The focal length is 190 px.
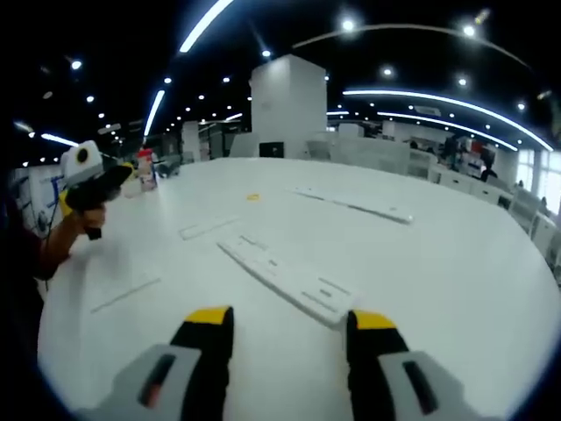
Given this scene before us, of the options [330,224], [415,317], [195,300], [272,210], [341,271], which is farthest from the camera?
[272,210]

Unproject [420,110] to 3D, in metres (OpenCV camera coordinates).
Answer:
(3.448, -2.925, 3.163)

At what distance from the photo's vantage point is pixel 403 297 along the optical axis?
0.125 m

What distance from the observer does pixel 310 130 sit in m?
2.760

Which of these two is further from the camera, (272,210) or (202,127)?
(202,127)

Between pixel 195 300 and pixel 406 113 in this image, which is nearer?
pixel 195 300

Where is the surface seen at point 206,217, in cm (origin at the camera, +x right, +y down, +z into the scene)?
(-13.6, -0.8, 29.2)

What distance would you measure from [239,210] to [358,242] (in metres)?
0.201

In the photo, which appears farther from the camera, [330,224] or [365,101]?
[365,101]

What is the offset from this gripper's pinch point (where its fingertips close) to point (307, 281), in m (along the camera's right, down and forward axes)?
(0.006, -0.004, 0.028)

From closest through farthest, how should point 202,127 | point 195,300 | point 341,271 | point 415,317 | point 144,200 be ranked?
point 415,317
point 195,300
point 341,271
point 144,200
point 202,127

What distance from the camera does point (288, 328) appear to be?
0.376ft

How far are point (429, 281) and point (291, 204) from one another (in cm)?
25.3

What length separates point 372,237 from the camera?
0.217 metres

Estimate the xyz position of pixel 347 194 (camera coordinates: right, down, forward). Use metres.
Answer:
(0.130, -0.062, 0.380)

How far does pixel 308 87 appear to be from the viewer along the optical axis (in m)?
2.464

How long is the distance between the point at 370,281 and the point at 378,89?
15.777 feet

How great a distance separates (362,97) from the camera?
379.8cm

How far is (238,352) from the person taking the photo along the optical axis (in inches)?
3.79

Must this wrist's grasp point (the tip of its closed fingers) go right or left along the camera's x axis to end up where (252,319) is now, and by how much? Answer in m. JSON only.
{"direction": "left", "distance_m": 0.037}

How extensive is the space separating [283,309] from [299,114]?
9.692 feet

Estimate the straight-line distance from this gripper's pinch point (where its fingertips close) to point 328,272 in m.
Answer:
0.048

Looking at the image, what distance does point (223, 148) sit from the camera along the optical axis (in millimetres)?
4705

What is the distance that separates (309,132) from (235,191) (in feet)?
9.051

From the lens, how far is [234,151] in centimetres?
174.9

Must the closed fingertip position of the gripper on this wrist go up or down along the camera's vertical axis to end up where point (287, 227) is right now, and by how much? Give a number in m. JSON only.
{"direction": "up", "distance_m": 0.049}
